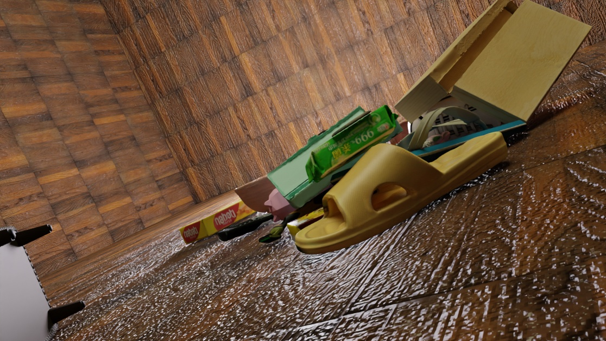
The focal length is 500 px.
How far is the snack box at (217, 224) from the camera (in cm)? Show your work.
Opposite edges: (182, 238), (248, 207)
Physical size across the view ≈ 16.9 cm
Size in the image = √((248 - 182)² + (238 - 207)²) = 73 px
Distance from the camera = focal length · physical size / size in the image = 500 · 16.9 / 73 = 115.8 cm
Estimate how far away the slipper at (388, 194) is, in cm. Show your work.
Opposite edges: (301, 251), (500, 132)
Physical size across the view ≈ 24.9 cm
Size in the image = √((500 - 301)² + (251 - 132)²) = 232 px
Distance from the camera = focal length · physical size / size in the image = 500 · 24.9 / 232 = 53.7 cm
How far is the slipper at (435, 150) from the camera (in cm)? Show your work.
Opposite edges: (332, 184), (524, 123)
Physical size across the view ≈ 26.9 cm
Size in the image = √((524 - 332)² + (184 - 123)²) = 201 px
Distance from the camera = focal length · physical size / size in the image = 500 · 26.9 / 201 = 66.9 cm
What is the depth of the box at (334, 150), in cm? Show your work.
Opposite edges: (280, 193), (389, 108)
Physical size across the view ≈ 20.3 cm
Size in the image = √((389 - 280)² + (193 - 108)²) = 138 px
Distance from the camera = focal length · physical size / size in the image = 500 · 20.3 / 138 = 73.6 cm
